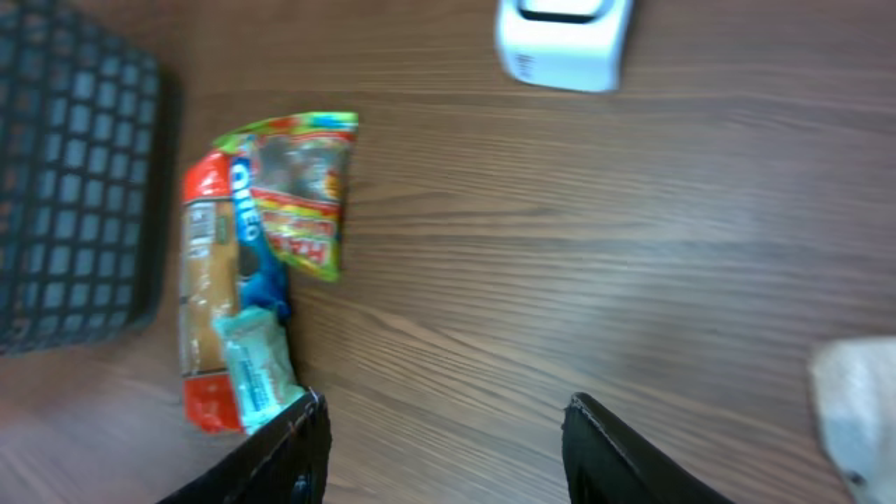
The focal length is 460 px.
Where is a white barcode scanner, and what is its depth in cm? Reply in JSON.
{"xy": [557, 35], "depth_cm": 32.3}
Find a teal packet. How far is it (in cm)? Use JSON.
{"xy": [249, 331], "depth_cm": 43.2}
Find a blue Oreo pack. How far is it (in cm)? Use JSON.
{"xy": [262, 287], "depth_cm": 45.2}
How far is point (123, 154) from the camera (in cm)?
50.2
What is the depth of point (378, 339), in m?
0.427
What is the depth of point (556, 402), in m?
0.356
